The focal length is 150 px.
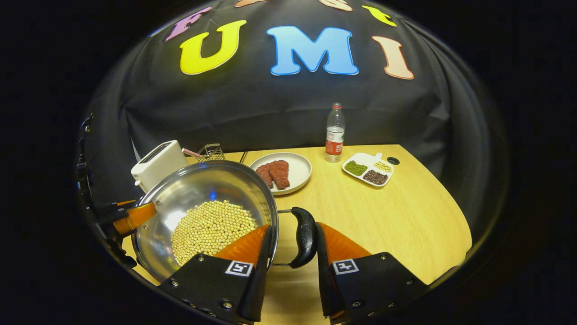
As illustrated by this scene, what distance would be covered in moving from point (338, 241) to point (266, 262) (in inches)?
2.17

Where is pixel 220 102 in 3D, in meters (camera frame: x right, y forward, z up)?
(-0.278, 0.486, 0.291)

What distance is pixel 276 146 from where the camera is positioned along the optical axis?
0.616 metres

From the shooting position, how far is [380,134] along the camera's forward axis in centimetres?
54.4

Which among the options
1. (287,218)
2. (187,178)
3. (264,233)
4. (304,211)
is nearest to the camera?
(264,233)

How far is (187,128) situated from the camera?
51.9 centimetres

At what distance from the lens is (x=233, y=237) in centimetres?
16.7

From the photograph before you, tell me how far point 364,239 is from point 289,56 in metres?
0.661

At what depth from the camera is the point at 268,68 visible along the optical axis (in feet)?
1.356

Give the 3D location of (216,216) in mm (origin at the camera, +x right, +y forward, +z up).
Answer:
(-116, 197, -92)

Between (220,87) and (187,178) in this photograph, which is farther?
(220,87)

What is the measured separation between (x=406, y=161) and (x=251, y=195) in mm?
586

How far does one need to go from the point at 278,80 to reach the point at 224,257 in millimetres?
566

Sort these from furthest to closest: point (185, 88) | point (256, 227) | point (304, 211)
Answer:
point (185, 88) → point (256, 227) → point (304, 211)

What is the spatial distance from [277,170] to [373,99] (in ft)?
1.617

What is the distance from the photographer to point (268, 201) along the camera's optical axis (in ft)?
0.493

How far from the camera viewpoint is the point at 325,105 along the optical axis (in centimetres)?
49.8

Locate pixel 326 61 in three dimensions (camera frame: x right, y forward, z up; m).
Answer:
(0.137, 0.389, 0.443)

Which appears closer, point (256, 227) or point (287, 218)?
point (256, 227)

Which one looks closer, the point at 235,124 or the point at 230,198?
the point at 230,198

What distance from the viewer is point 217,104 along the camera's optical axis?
0.490 metres

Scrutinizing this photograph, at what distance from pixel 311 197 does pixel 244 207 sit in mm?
214

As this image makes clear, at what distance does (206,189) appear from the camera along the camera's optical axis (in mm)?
227
